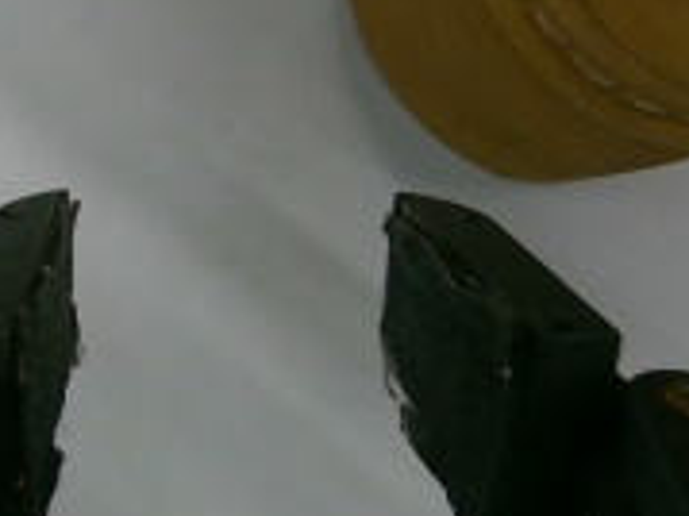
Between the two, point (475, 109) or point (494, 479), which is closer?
point (494, 479)

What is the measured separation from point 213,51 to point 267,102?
0.049 feet

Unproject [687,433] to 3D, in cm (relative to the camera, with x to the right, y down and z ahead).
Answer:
(2.5, 1.3, 7.1)

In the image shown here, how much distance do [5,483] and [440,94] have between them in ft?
0.38

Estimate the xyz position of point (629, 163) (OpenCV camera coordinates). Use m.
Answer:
(0.049, -0.017, 0.161)

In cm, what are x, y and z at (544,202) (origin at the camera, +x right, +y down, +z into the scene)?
(4.1, -1.2, 19.1)

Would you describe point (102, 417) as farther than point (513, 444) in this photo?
Yes

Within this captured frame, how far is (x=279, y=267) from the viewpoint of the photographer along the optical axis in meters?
0.17

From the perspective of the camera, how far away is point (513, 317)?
0.253 feet

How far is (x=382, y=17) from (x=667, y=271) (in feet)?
0.28

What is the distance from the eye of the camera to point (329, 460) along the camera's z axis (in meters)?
0.18

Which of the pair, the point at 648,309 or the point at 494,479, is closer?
the point at 494,479

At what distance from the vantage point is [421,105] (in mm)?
169

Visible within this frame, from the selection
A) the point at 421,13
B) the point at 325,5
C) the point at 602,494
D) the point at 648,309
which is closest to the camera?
the point at 602,494

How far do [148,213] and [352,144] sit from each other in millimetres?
45

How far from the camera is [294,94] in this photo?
17.3 cm

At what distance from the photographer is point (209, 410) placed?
171 millimetres

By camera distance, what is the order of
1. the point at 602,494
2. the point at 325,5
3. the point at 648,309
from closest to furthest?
the point at 602,494, the point at 325,5, the point at 648,309

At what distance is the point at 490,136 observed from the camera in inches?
6.47

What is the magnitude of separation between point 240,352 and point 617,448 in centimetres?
10.6

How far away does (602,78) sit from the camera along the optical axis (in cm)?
14.0

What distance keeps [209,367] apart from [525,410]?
0.10 meters

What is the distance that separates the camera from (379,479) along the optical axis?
0.18 m
